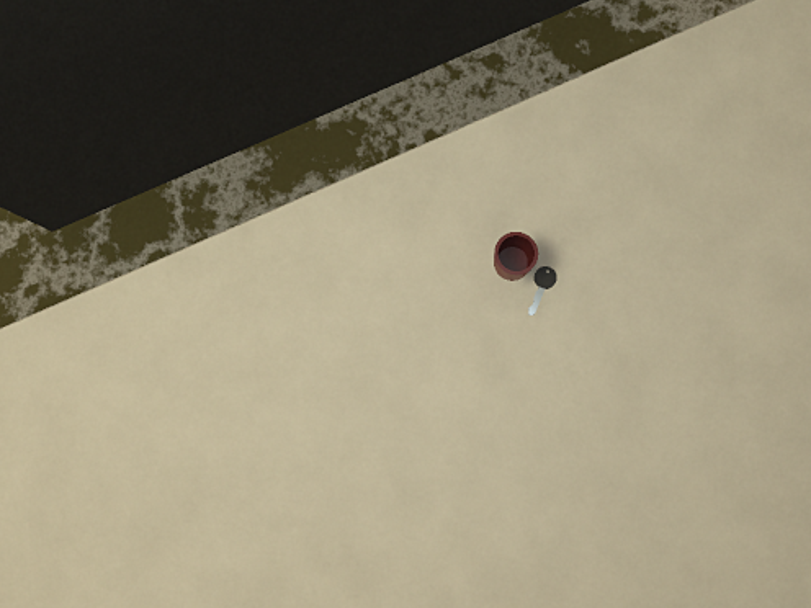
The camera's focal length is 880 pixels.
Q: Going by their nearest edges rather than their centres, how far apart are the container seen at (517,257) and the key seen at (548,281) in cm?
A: 0.7 cm
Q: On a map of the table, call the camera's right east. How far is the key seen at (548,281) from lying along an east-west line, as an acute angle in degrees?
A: 75 deg
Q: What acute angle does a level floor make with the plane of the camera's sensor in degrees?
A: 8 deg
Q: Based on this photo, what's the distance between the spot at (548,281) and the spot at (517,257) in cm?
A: 4.2 cm
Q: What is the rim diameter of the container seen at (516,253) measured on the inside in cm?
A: 3.7 cm
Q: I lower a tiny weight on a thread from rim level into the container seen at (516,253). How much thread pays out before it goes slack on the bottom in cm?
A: 4.9 cm
